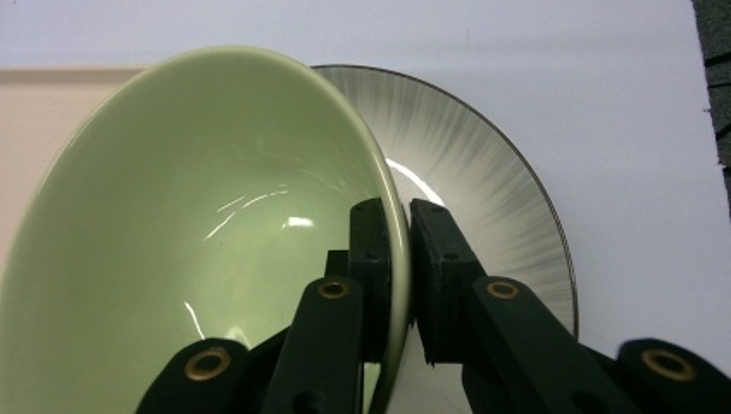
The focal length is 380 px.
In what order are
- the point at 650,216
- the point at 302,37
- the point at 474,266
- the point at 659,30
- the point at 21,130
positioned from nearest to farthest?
1. the point at 474,266
2. the point at 650,216
3. the point at 659,30
4. the point at 302,37
5. the point at 21,130

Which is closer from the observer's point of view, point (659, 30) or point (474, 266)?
point (474, 266)

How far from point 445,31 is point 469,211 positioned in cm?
9.6

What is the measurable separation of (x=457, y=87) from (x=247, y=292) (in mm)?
128

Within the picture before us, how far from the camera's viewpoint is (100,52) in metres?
0.236

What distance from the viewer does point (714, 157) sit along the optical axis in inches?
5.56

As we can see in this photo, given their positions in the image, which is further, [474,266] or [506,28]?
[506,28]

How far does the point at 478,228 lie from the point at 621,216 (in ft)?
0.178

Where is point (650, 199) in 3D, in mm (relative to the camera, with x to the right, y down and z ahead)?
(109, -3, 141)

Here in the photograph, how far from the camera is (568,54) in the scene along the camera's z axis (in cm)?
16.6

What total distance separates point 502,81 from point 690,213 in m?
0.088

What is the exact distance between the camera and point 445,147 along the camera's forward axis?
0.488 feet

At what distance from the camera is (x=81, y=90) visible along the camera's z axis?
22.6 cm

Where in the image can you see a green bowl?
[188, 250]

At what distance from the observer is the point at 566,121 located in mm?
158

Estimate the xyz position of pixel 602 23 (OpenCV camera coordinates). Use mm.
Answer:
(107, -82, 167)

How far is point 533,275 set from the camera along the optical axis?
127mm

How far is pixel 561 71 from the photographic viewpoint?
16.4 cm

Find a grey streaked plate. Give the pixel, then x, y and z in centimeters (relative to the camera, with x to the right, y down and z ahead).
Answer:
(481, 163), at (4.3, -1.6, 13.9)
